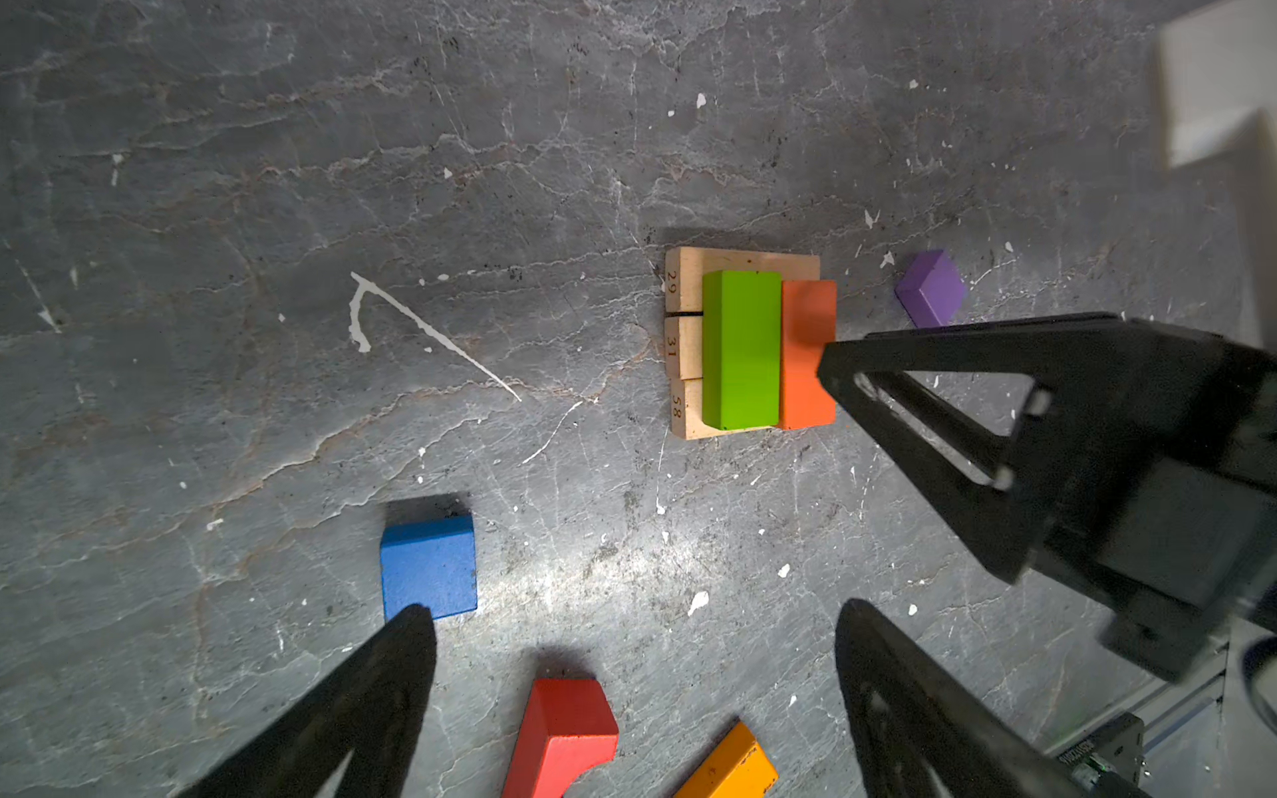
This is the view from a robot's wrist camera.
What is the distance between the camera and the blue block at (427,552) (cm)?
15.5 centimeters
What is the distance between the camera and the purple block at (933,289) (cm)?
24.2 centimeters
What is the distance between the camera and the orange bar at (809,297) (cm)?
19.2 centimeters
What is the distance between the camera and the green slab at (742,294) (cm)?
17.9 centimeters
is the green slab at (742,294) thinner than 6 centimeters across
yes
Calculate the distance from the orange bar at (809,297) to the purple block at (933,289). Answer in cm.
10.1 centimeters
